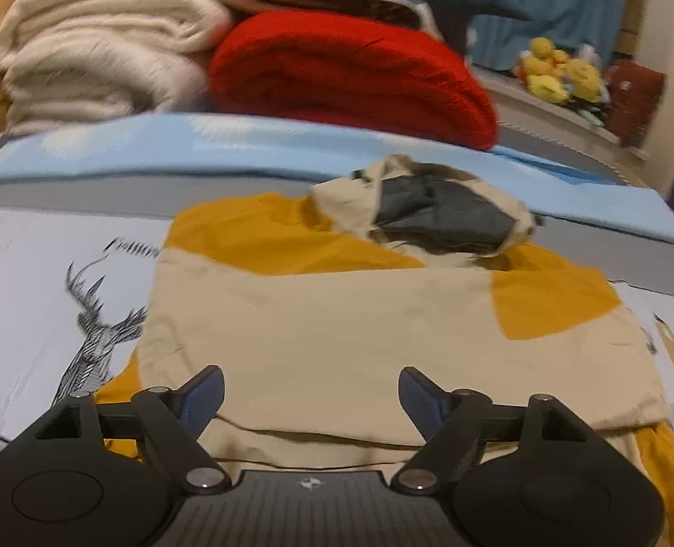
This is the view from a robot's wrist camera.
Say the depth of the spot at pixel column 507, row 144. Roughly is fine. Tell me briefly.

Somewhere near 86 cm.

How far do you reckon the spot at pixel column 507, row 144 is from the spot at pixel column 380, row 99? Roughly is fine. Tell me briefly.

It's about 48 cm.

Where along the depth axis is the spot at pixel column 22, row 346, counting from the camera? Roughly is fine. Tell me briefly.

Estimated at 24 cm.

The spot at pixel column 247, row 305 is how far from the camera? Roughly is fine. Tell me briefly.

The spot at pixel column 247, row 305 sits about 29 cm away.

Estimate the camera's range to the spot at pixel column 192, row 538. Roughly is fine. Tell me briefly.

The spot at pixel column 192, row 538 sits about 4 cm away.

